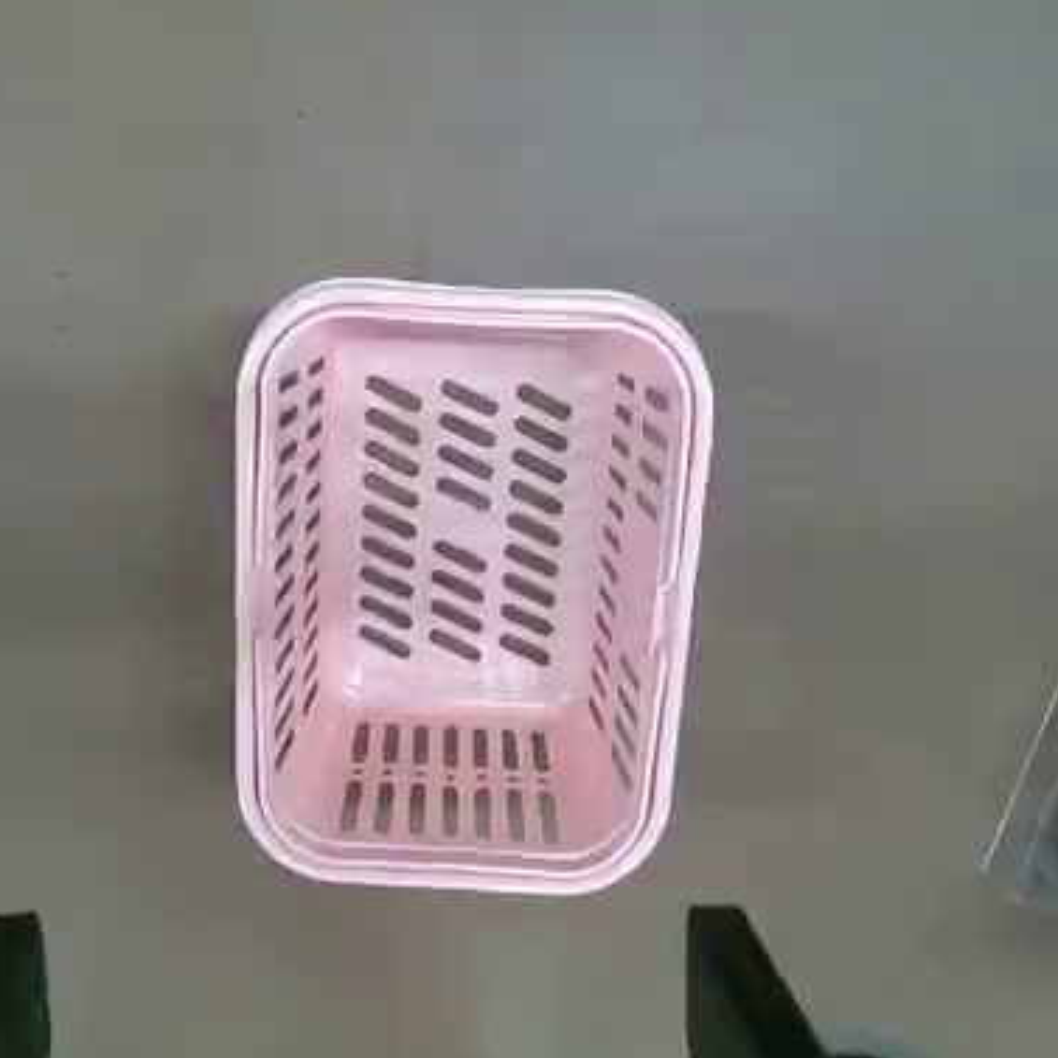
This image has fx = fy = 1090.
the pink basket observed depth (inches)	24.2
the pink basket measured width (inches)	7.7
